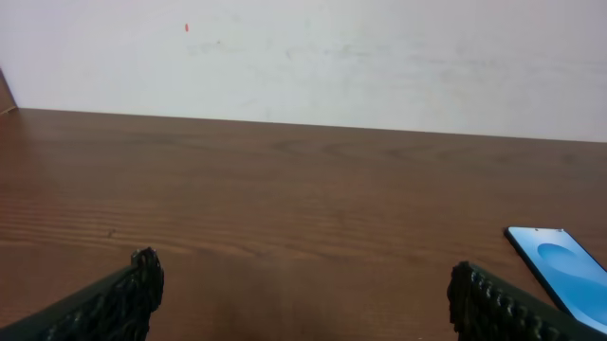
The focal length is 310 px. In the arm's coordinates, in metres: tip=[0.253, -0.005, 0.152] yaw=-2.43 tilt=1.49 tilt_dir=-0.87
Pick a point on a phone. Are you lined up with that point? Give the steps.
Phone: at (570, 274)
Spot straight below the gripper: below the picture
Error right in the picture ≈ 0.283 m
Error up in the picture ≈ 0.149 m
Picture right, in the arm's axes = (cos(yaw), sin(yaw)) = (cos(-2.43), sin(-2.43)) = (-0.757, -0.653)
Picture up, in the arm's axes = (-sin(yaw), cos(yaw)) = (0.653, -0.757)
Move = error right * picture right + error up * picture up = 0.283 * (-0.757, -0.653) + 0.149 * (0.653, -0.757) = (-0.117, -0.298) m
Target = tip + move = (0.253, -0.005) + (-0.117, -0.298) = (0.136, -0.303) m
Distance to move = sqrt((-0.117)^2 + (-0.298)^2) = 0.320 m
Lined up (within 0.02 m)? 0.320 >= 0.02, so no
